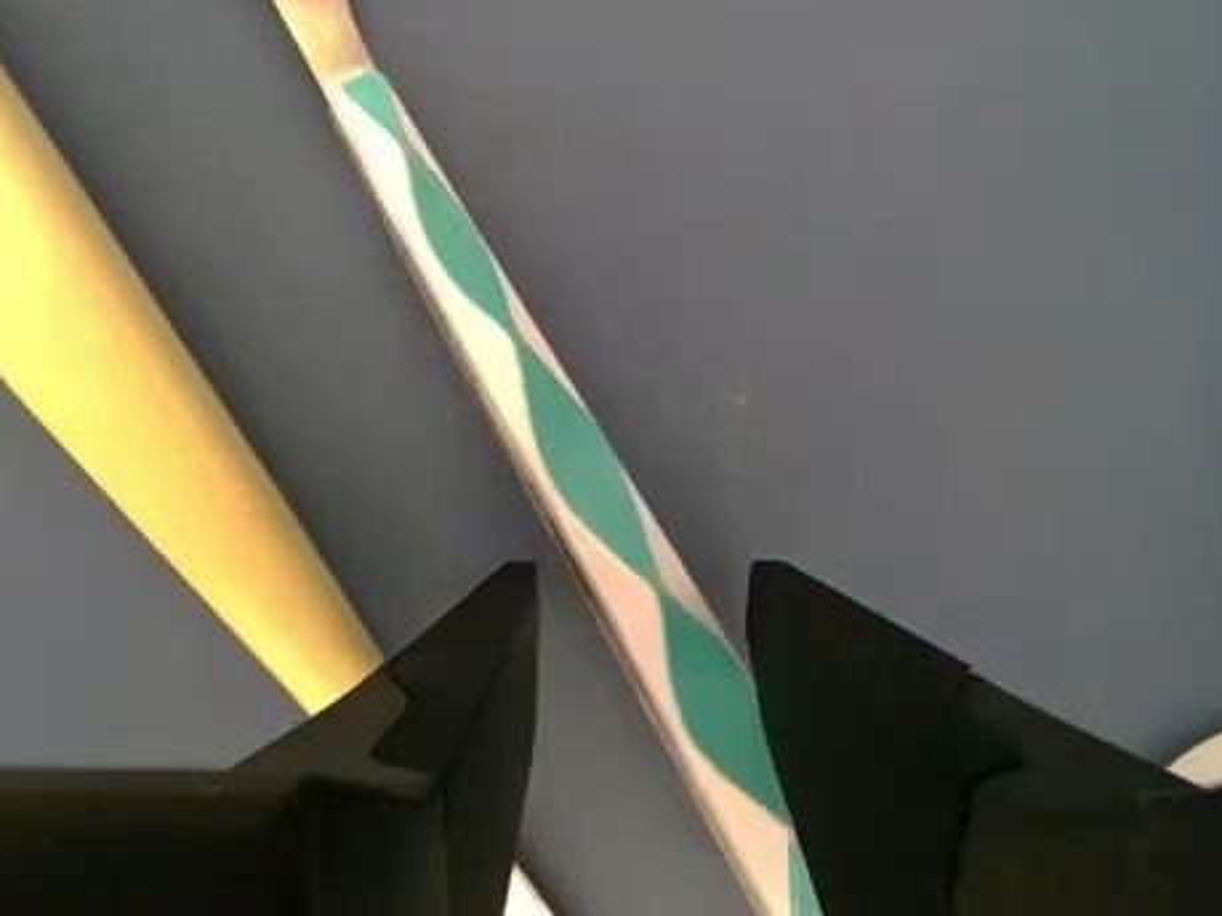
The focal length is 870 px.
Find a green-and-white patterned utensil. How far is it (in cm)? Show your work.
Pixel: (541, 451)
Endpoints: (509, 451), (588, 408)
Size in pixels = √((588 − 509)² + (451 − 408)²) = 90 px
Real size ≈ 1.1 cm
Distance = focal length × real size / size in pixels = 870 × 1.1 / 90 = 10.6 cm
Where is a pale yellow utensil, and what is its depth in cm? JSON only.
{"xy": [75, 358], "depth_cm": 9.1}
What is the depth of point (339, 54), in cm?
9.5
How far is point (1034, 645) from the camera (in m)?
0.124
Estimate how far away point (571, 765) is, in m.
0.118
